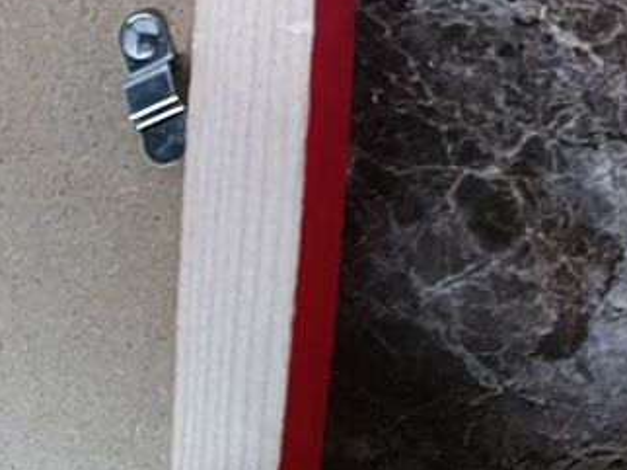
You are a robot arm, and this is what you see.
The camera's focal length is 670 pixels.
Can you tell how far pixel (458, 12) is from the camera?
9.0 cm.
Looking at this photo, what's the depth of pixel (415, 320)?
9.5 cm.
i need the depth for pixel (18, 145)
That's 10.7 cm.
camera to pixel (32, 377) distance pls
Roughly 11.1 cm.
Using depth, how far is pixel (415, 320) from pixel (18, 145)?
~7.2 cm
